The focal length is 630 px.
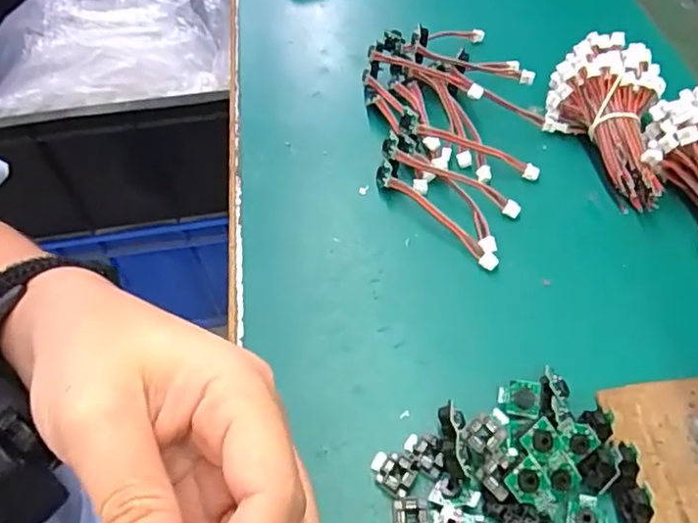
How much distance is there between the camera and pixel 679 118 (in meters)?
0.315

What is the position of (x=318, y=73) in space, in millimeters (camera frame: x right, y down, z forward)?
(-21, -130, 423)

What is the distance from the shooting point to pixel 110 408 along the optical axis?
0.169 metres

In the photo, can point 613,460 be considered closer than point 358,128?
Yes

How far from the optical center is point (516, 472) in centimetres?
24.0

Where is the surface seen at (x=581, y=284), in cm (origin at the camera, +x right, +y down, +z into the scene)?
(12.1, 1.1, 31.9)

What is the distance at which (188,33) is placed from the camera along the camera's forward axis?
2.999ft

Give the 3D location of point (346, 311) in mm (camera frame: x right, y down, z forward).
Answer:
(-1, 24, 312)

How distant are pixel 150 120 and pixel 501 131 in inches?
20.63

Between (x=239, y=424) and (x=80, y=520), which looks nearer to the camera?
(x=239, y=424)

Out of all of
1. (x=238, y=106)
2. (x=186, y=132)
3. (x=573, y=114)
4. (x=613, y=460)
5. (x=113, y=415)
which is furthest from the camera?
(x=186, y=132)

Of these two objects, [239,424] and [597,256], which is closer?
[239,424]

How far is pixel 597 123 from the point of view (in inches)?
13.67

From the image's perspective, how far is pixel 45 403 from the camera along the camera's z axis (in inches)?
7.06

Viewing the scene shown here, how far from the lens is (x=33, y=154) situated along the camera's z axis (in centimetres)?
80.0

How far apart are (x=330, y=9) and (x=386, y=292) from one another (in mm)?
263

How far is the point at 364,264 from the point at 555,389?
0.373 ft

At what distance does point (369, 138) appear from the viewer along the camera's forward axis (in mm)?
379

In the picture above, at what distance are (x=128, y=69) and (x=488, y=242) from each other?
710 mm

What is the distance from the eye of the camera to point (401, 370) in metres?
0.292

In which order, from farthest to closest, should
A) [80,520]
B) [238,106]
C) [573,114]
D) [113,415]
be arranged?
[238,106]
[573,114]
[80,520]
[113,415]

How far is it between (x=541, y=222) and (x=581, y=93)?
0.082m

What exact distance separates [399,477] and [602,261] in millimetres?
158
